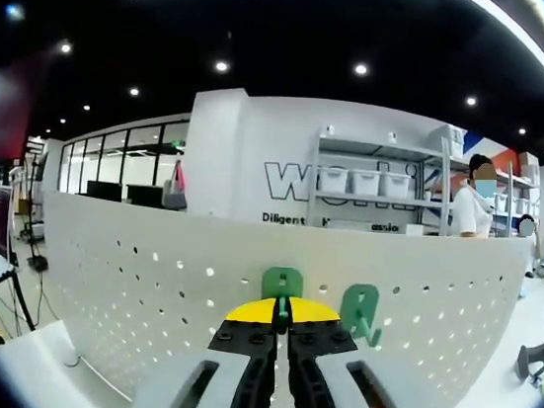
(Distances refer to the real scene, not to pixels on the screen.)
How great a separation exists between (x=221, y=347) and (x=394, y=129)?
9.852ft

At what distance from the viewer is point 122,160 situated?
3633 millimetres

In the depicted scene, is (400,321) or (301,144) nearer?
(400,321)

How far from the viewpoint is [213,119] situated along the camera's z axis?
247.0 cm

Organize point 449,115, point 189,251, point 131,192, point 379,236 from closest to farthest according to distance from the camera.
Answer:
point 379,236 < point 189,251 < point 449,115 < point 131,192

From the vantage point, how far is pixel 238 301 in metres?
0.133

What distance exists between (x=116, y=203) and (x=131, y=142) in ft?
15.337

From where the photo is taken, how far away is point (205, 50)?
216.1 centimetres

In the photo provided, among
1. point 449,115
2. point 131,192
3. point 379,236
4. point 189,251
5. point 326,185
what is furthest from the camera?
point 131,192

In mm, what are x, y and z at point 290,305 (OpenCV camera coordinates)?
(10, 55, 103)

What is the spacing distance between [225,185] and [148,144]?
2.379 m

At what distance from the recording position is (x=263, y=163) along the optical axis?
2.611 meters

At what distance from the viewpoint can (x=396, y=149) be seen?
191.4cm

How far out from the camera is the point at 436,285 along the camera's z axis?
0.108 meters

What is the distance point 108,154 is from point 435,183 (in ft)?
20.946

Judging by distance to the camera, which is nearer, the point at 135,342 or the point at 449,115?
the point at 135,342

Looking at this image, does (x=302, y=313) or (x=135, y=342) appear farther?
(x=135, y=342)

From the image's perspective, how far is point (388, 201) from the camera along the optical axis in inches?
70.78

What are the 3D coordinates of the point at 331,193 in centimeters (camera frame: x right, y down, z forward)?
(56.2, -10.3, 193.3)

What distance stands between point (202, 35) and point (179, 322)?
9.510ft

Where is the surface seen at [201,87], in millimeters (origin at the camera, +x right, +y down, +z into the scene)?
(-1168, -1894, 2900)

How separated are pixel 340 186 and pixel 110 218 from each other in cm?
196.1

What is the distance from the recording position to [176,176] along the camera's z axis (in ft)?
7.899
